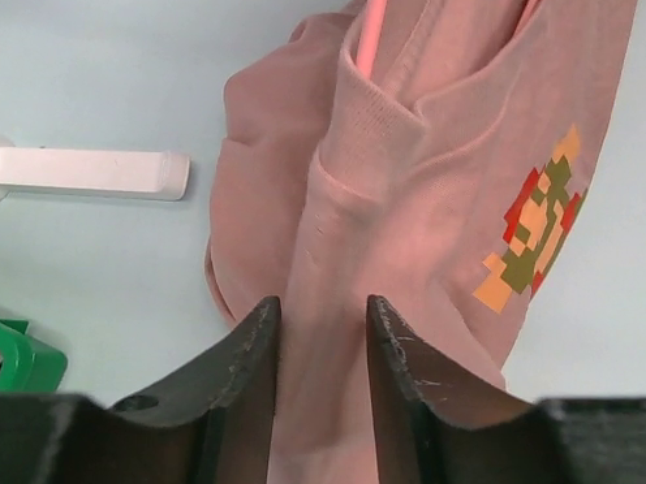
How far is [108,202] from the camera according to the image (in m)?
0.371

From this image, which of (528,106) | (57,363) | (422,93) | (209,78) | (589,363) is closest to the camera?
(422,93)

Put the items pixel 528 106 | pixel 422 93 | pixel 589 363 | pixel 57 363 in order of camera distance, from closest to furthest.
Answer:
pixel 422 93 → pixel 528 106 → pixel 589 363 → pixel 57 363

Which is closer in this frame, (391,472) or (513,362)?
(391,472)

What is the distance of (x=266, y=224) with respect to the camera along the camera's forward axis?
0.276 m

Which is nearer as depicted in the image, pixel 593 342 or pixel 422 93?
pixel 422 93

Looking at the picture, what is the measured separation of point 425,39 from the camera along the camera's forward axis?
146 mm

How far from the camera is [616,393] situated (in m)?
0.277

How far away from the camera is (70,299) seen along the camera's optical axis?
361mm

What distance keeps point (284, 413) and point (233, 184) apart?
169 millimetres

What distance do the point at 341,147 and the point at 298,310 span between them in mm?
44

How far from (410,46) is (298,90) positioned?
14.3 centimetres

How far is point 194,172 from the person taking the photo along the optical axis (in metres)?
0.361

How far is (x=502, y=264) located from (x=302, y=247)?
0.133m

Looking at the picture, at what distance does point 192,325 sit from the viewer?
33.8cm

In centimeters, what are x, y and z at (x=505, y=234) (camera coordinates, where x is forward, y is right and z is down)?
(22.8, 8.3, -0.3)

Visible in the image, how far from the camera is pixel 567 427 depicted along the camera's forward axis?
3.3 centimetres

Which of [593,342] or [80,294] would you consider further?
[80,294]

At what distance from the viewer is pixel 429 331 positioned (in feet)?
0.568

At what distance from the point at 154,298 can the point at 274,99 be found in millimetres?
161

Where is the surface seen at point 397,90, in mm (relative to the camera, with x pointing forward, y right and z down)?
(143, 21, -43)

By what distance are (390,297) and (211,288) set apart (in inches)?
6.97

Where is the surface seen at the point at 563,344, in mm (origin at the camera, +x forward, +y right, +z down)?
(288, 138, 59)
